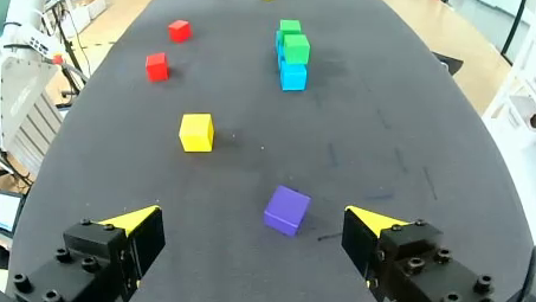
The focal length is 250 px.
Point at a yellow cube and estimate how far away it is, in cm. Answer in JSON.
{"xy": [198, 130], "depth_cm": 25.1}
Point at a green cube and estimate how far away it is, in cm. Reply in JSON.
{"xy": [295, 43], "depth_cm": 31.1}
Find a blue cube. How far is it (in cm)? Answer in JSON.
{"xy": [292, 72], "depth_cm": 31.9}
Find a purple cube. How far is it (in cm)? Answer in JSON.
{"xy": [286, 207], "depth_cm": 19.5}
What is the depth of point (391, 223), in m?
0.080
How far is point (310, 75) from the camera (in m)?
0.362
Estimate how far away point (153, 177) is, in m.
0.247
